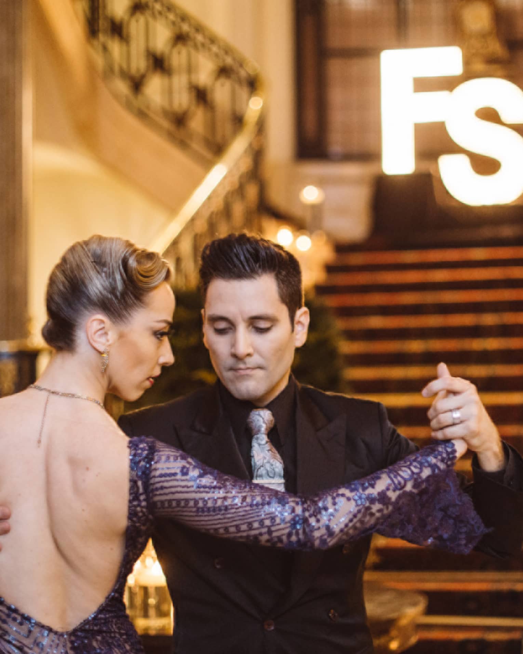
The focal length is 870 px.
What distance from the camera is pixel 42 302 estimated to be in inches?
426

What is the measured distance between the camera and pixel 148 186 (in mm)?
9375

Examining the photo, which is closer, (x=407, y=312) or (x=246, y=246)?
(x=246, y=246)

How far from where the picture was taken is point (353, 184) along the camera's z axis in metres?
11.4

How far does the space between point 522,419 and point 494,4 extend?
22.2 ft

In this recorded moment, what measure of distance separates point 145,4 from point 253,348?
8.48 metres

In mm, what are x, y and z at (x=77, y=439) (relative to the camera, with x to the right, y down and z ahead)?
(-374, 228, 1774)

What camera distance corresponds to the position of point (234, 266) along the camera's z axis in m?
2.09

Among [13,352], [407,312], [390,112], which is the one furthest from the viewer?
[407,312]

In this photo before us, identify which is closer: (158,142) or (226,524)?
(226,524)

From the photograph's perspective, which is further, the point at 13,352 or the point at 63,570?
the point at 13,352

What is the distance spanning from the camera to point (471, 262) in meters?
8.77

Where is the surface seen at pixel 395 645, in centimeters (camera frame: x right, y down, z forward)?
(42, 99, 272)

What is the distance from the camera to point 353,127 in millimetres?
11844

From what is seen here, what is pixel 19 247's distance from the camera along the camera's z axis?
662 cm

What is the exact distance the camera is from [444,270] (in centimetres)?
863

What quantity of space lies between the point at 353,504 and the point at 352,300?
6.60 meters

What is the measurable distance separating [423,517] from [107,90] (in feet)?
25.4

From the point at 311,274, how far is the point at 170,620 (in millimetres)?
5016

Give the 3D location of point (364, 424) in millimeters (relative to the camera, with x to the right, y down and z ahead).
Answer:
(263, 247, 2229)

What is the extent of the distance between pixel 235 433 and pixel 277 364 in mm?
226

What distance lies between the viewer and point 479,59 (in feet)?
37.0

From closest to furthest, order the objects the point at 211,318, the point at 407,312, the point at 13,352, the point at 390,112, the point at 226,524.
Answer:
the point at 226,524, the point at 211,318, the point at 390,112, the point at 13,352, the point at 407,312
